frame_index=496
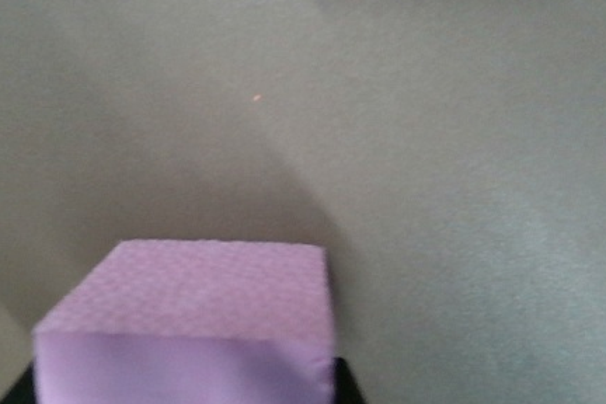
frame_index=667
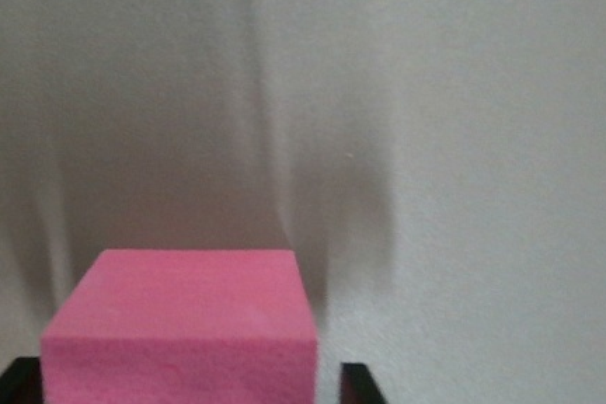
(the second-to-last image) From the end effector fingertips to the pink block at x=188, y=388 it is 0.06 m.
